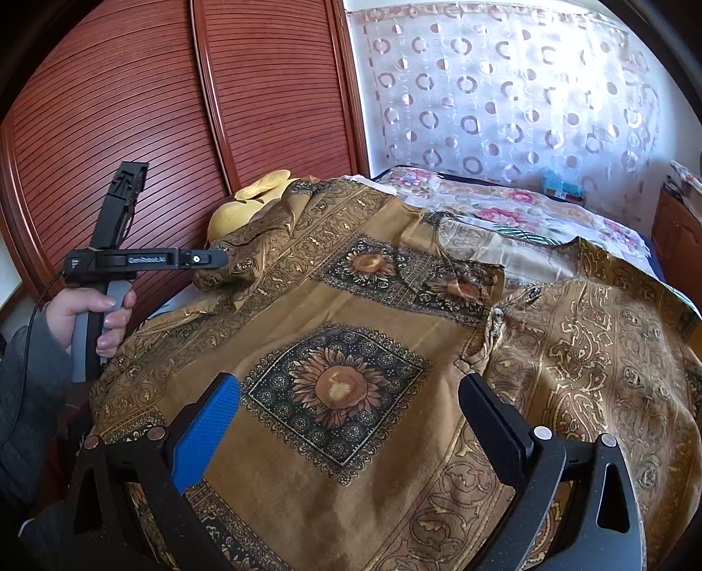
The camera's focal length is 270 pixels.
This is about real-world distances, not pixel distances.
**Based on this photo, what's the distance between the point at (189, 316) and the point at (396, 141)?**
Roughly 85.6 inches.

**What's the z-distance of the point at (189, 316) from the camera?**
Roughly 10.4 inches.

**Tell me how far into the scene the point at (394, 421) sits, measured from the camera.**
Roughly 5.8 inches.

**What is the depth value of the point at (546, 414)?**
Roughly 4.7 inches.

